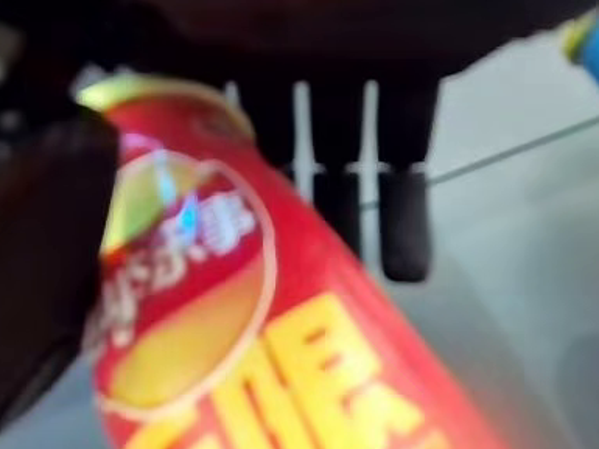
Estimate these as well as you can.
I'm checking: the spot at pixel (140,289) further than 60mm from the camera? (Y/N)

Y

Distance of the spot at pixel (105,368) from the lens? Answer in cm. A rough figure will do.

~8cm

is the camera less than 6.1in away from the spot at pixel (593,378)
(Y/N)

N

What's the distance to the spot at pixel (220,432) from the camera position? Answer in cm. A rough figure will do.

~7cm

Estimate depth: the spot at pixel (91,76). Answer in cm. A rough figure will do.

~8cm

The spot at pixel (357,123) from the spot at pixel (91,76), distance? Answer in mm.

~66mm

